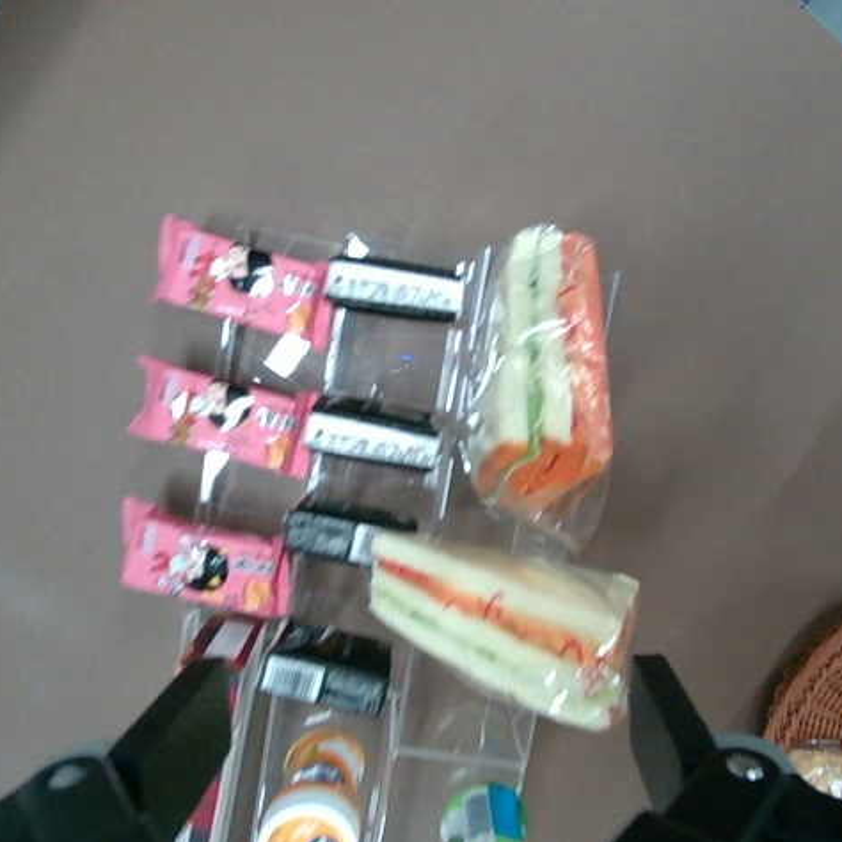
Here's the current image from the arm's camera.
Prompt: Across and up/down, how far is the sandwich at pixel (549, 377) from where the TCP is pointing?
A) 0.039 m to the right, 0.056 m up
B) 0.039 m to the left, 0.056 m up
C) 0.039 m to the left, 0.056 m down
D) 0.039 m to the right, 0.056 m down
Response: A) 0.039 m to the right, 0.056 m up

Prompt: The sandwich at pixel (549, 377): how far in front of the fingers, along the direction the hand points?
A) 0.076 m
B) 0.277 m
C) 0.145 m
D) 0.529 m
Response: C) 0.145 m

